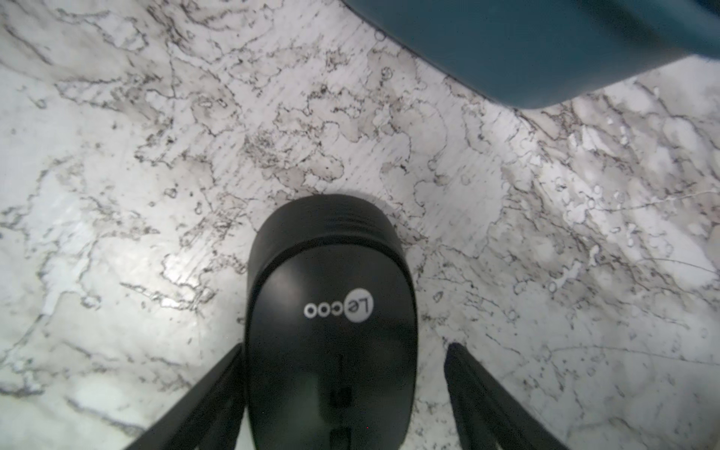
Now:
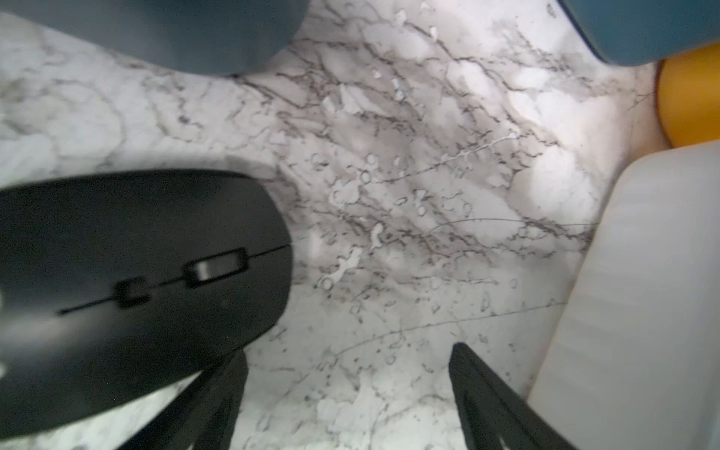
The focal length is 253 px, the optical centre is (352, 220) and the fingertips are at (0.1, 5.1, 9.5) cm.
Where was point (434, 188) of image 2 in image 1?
[643, 224]
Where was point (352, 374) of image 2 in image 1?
[560, 374]
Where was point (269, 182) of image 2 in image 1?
[525, 193]
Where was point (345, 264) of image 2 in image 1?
[567, 274]
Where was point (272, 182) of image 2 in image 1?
[526, 194]
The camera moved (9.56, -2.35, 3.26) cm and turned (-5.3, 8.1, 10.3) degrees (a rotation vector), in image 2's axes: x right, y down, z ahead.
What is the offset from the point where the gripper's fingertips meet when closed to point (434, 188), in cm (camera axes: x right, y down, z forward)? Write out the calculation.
In image 1: (643, 224)
Lens distortion: small
Without the rotation = (643, 224) rotated by (5.3, -8.1, -10.3) degrees = (569, 159)
Shift in x = 569 − 434 = 135 px
Pixels from centre = 569 − 352 = 217 px
Depth = (focal length × move right − pixels from centre × move ahead) ÷ shift = (253 × 9.56 − 217 × 3.26) ÷ 135 = (2418.68 − 707.42) ÷ 135 = 1711.26 ÷ 135 = 12.7 cm
Right of the camera = (x − centre x) × depth ÷ focal length = (434 − 352) × 12.7 ÷ 253 = 4.1 cm
Down from the camera = (y − centre y) × depth ÷ focal length = (188 − 220) × 12.7 ÷ 253 = -1.6 cm
Offset = (right, down, depth) − fingertips = (4.1, -1.6, 12.7) − (0.1, 5.1, 9.5) = (4.0, -6.7, 3.2) cm
Between the fingers? no
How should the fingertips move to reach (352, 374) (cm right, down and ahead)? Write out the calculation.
In image 1: (560, 374)
Lens distortion: small
Without the rotation = (560, 374) rotated by (5.3, -8.1, -10.3) degrees = (517, 300)
Shift in x = 517 − 352 = 165 px
Pixels from centre = 517 − 352 = 165 px
Depth = (focal length × move right − pixels from centre × move ahead) ÷ shift = (253 × 9.56 − 165 × 3.26) ÷ 165 = (2418.68 − 537.9) ÷ 165 = 1880.78 ÷ 165 = 11.4 cm
Right of the camera ≈ 0.0 cm
Down from the camera ≈ 6.5 cm
Offset = (right, down, depth) − fingertips = (0.0, 6.5, 11.4) − (0.1, 5.1, 9.5) = (-0.1, 1.4, 1.9) cm
Between the fingers? no
